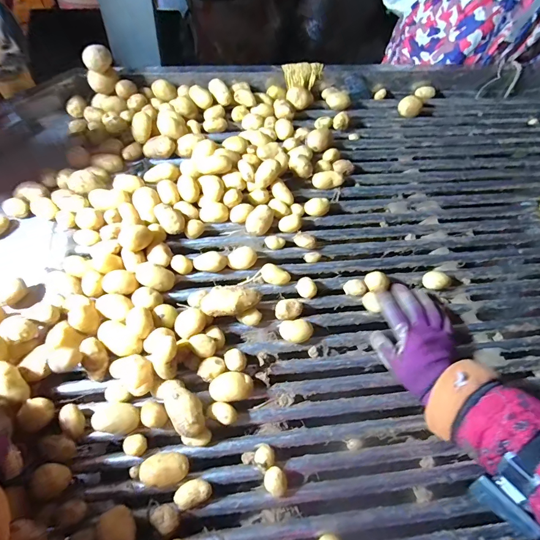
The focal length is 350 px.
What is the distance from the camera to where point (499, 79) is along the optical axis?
0.80 meters

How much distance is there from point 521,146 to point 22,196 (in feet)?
3.19

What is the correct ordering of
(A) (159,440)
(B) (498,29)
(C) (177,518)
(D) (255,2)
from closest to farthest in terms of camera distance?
(C) (177,518) < (A) (159,440) < (B) (498,29) < (D) (255,2)

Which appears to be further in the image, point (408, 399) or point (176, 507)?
point (408, 399)

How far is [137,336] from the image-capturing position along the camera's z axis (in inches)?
18.66

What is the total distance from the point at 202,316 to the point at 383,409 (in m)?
0.28

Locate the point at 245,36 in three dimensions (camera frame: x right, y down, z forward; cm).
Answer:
(-9.1, -86.0, 130.2)

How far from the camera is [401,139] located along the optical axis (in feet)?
2.43

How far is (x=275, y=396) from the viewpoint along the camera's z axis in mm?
473

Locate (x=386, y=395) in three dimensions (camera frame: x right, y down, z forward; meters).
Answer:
(0.158, 0.170, 0.479)

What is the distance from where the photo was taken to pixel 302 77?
0.73 metres

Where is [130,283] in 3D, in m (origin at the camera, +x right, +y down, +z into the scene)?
(-0.203, 0.020, 0.513)

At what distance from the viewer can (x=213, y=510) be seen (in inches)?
15.91

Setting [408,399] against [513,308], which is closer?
[408,399]

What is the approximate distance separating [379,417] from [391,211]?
1.168 feet

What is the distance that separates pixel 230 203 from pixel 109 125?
28.0 centimetres

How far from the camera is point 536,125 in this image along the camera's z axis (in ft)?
2.59

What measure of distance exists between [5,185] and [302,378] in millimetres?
682

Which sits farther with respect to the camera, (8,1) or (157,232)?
(8,1)

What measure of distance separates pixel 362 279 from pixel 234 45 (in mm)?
1163

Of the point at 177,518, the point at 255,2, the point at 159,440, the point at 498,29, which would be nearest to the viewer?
the point at 177,518

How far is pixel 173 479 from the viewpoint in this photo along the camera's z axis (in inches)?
15.92

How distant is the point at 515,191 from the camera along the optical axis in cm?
68.5
